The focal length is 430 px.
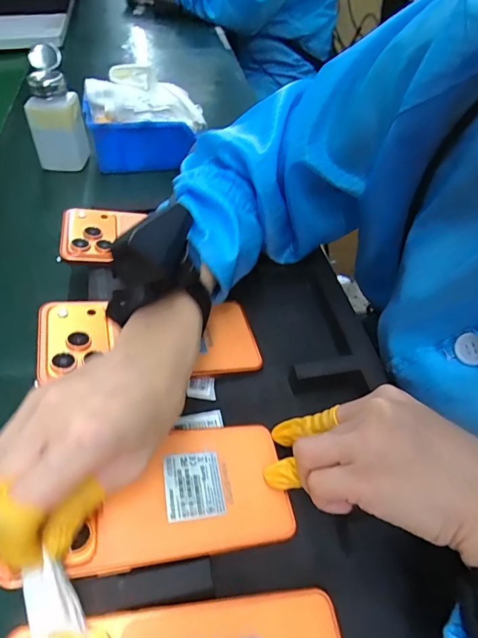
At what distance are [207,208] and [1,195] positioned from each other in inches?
12.09

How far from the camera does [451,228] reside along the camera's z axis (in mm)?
267

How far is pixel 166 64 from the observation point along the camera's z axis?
0.77 m

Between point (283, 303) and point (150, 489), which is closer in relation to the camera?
point (150, 489)

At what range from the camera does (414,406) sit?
0.23 meters

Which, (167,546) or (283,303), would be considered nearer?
(167,546)

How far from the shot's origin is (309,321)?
0.38 metres

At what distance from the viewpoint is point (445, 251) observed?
10.59 inches

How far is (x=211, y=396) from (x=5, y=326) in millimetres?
200

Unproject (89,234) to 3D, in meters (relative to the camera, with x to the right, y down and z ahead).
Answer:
(-0.134, -0.076, 0.383)

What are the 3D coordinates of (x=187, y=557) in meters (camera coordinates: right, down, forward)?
(-0.028, 0.132, 0.235)

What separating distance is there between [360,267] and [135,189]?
31.5 centimetres

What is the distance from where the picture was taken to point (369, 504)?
8.42 inches

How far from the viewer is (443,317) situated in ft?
0.88

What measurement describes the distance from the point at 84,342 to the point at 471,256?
26.0 centimetres

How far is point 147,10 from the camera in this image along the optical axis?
94.7cm

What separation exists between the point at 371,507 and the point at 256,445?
0.10m

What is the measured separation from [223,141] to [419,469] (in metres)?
0.25

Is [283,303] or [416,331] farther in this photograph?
[283,303]

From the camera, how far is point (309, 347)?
13.98 inches

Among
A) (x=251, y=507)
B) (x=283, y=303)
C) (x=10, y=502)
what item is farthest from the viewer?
(x=283, y=303)

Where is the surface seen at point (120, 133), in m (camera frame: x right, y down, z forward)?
(-0.138, -0.217, 0.497)

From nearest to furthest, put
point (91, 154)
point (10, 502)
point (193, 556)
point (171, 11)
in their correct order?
point (10, 502) → point (193, 556) → point (91, 154) → point (171, 11)
